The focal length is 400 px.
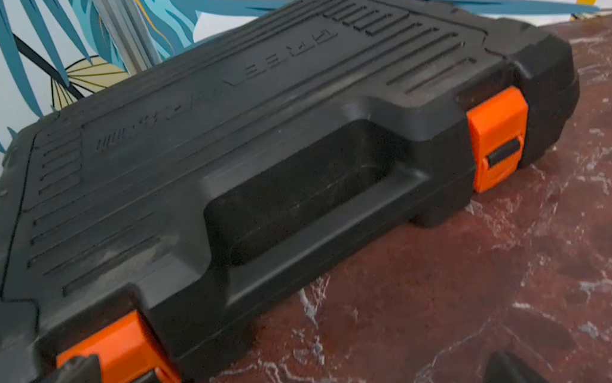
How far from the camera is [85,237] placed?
210 millimetres

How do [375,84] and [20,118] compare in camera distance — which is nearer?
[375,84]

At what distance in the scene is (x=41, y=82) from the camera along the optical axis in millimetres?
388

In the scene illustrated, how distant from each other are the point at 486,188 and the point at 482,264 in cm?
4.6

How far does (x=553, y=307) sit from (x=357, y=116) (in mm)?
132

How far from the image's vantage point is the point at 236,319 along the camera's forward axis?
20.0 centimetres

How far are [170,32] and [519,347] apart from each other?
483mm

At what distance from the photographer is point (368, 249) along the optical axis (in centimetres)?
26.0

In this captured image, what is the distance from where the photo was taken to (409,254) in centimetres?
25.1

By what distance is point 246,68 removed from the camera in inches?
12.42

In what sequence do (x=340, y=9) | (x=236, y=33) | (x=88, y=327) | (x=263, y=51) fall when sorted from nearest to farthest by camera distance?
1. (x=88, y=327)
2. (x=263, y=51)
3. (x=340, y=9)
4. (x=236, y=33)

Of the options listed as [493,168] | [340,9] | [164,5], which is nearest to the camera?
[493,168]

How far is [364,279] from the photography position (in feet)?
0.81

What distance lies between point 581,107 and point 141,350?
328 mm

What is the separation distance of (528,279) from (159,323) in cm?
18.7

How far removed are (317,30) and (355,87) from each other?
0.370ft

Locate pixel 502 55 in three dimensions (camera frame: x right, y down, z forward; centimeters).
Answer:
(11.3, -7.5, 23.0)

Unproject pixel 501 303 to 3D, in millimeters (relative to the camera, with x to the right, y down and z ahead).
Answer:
(99, 52, 218)

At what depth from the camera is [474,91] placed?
0.735ft

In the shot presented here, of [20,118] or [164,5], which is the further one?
[164,5]

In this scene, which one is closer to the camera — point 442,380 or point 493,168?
point 442,380

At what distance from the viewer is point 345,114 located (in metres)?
0.23

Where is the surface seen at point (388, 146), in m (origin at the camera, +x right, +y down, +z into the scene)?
(0.046, -0.025, 0.228)
